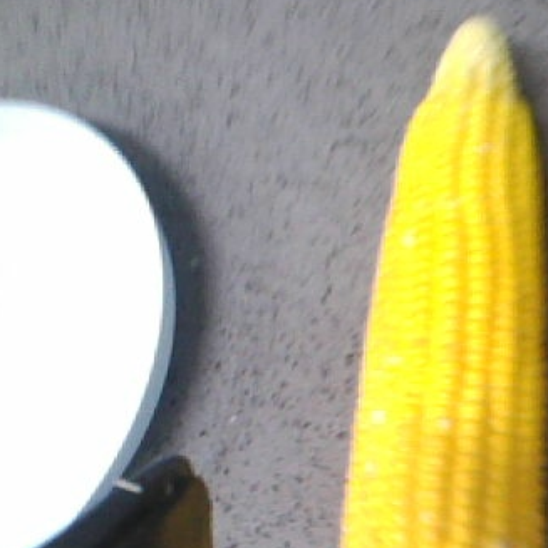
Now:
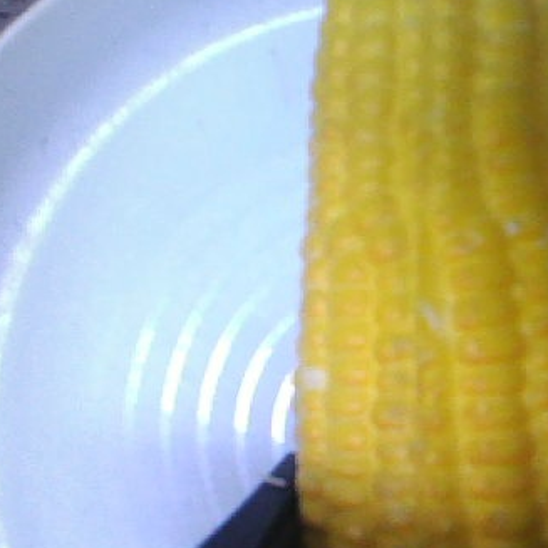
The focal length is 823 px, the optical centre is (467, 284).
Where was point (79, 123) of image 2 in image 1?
out of view
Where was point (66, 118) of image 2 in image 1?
out of view
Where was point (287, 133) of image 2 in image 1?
out of view
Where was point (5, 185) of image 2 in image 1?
out of view
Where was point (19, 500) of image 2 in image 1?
out of view
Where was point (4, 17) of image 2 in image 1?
out of view
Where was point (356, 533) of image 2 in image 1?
moved
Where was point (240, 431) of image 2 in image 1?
out of view
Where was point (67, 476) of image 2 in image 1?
out of view
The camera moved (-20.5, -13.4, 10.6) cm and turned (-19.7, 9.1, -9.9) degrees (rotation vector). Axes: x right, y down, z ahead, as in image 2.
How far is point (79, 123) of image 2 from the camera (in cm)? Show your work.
Match in image 1: out of view, so can't triangulate
Depth by eye ≈ 14.5 cm
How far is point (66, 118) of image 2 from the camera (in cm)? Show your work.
Match in image 1: out of view, so can't triangulate
Depth by eye ≈ 14.4 cm
